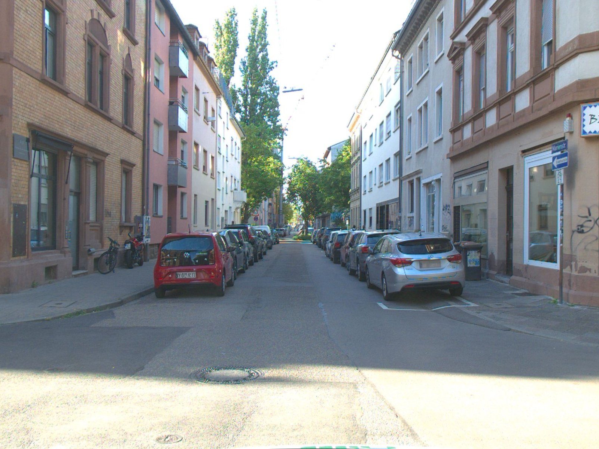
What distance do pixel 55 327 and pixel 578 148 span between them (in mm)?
10321

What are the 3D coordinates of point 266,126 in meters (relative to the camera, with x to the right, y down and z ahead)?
(-4.29, -12.12, 78.37)

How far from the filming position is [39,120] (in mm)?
14524

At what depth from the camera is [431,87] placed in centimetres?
2586

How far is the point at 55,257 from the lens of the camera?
1554 centimetres

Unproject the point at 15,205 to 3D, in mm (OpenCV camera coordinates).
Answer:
(-6211, -402, 13407)

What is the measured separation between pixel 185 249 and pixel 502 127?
9.00 metres

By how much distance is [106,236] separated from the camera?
2000 cm

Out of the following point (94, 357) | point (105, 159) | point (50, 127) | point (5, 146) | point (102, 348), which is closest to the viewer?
point (94, 357)

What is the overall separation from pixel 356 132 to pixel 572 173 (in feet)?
154

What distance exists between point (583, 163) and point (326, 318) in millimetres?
6064

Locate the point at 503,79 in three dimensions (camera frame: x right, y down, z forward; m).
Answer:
(5.80, -3.92, 16.99)

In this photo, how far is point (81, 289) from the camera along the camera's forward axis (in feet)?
47.3

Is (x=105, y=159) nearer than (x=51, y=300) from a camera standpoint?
No

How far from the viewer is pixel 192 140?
3620 cm

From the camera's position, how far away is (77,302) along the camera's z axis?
487 inches

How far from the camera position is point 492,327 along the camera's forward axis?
10.2 meters

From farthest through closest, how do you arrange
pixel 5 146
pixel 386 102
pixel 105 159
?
pixel 386 102 → pixel 105 159 → pixel 5 146

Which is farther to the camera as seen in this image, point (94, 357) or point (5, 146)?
point (5, 146)

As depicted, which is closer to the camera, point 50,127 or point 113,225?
point 50,127

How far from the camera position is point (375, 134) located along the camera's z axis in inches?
1741

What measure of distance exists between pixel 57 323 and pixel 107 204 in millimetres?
10177

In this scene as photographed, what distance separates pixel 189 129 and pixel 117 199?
14.3 metres
